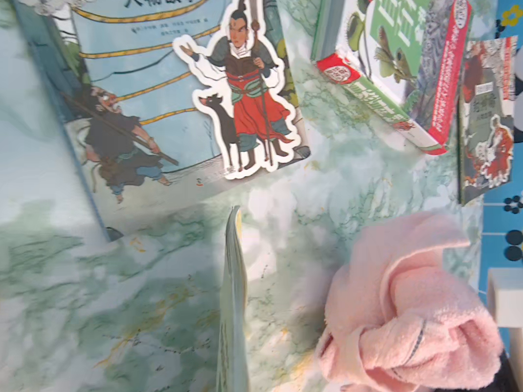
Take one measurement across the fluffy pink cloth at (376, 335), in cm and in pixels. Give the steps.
Real span ≈ 13.1 cm
Edges: (316, 356), (480, 301)
Apparent span = sqrt((480 - 316)^2 + (356 - 301)^2) = 173 px
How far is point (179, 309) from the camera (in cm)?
24.0
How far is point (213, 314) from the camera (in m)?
0.258
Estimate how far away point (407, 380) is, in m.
0.230
